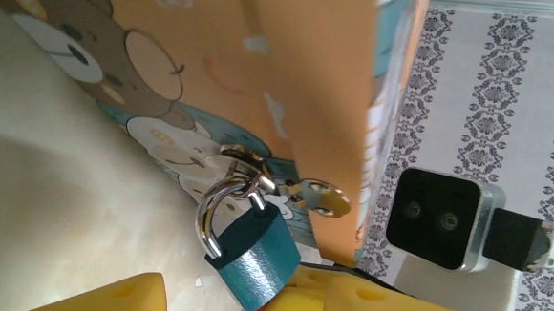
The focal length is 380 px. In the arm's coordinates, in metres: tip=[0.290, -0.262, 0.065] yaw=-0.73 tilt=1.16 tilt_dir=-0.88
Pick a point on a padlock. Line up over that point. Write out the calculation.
Padlock: pixel (253, 254)
Going straight down, the gripper lands at: (85, 231)
Offset right in the image ≈ 0.011 m
Offset up in the image ≈ 0.002 m
Image right, in the arm's axes = (cos(yaw), sin(yaw)) = (cos(-0.73), sin(-0.73)) = (0.745, -0.667)
Image up, in the arm's axes = (-sin(yaw), cos(yaw)) = (0.667, 0.745)
Move = offset right · image right + offset up · image up = 0.011 · (0.745, -0.667) + 0.002 · (0.667, 0.745) = (0.010, -0.006) m
Target = tip + move = (0.290, -0.262) + (0.010, -0.006) = (0.300, -0.268) m
Length of the move = √(0.010² + (-0.006)²) = 0.012 m
Lined up before moving (within 0.02 m)? 0.012 < 0.02, so yes
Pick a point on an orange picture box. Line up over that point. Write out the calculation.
Orange picture box: pixel (305, 39)
Going straight down, the gripper lands at: (85, 231)
Offset right in the image ≈ -0.005 m (measured parallel to the ground, though from here the point appears right of the landing spot)
Offset up in the image ≈ 0.065 m
Image right, in the arm's axes = (cos(yaw), sin(yaw)) = (cos(-0.73), sin(-0.73)) = (0.745, -0.667)
Image up, in the arm's axes = (-sin(yaw), cos(yaw)) = (0.667, 0.745)
Move = offset right · image right + offset up · image up = -0.005 · (0.745, -0.667) + 0.065 · (0.667, 0.745) = (0.040, 0.052) m
Target = tip + move = (0.290, -0.262) + (0.040, 0.052) = (0.330, -0.210) m
Length of the move = √(0.040² + 0.052²) = 0.066 m
Lined up before moving (within 0.02 m)? 0.066 ≥ 0.02, so no
